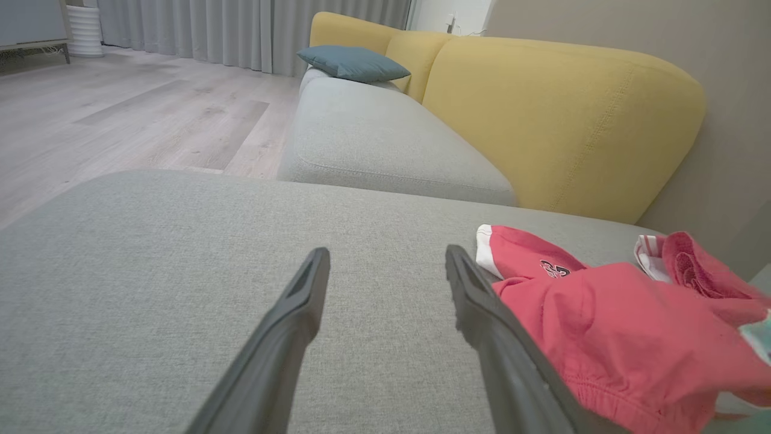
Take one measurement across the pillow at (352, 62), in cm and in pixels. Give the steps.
Actual span ≈ 64.8 cm
Endpoints: (297, 53), (409, 73)
Span in the image = √((409 - 297)² + (73 - 53)²) = 114 px
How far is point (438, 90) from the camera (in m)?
1.370
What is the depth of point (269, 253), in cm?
27.1
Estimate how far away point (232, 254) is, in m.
0.261
